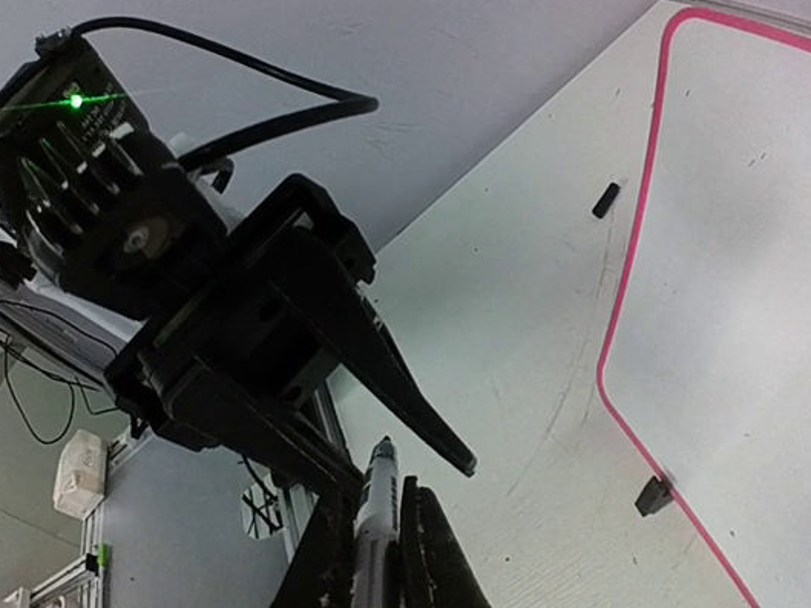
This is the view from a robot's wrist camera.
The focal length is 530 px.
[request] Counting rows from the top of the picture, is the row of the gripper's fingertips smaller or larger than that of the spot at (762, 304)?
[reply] larger
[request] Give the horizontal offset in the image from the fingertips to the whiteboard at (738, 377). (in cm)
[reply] 18.8 cm to the right
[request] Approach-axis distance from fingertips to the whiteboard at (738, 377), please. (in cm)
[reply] 10.9 cm
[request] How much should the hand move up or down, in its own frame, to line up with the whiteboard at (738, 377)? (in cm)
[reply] 7.3 cm down
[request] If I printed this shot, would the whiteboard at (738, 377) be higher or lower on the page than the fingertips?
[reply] higher
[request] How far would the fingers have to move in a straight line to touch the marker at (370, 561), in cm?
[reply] 2.1 cm
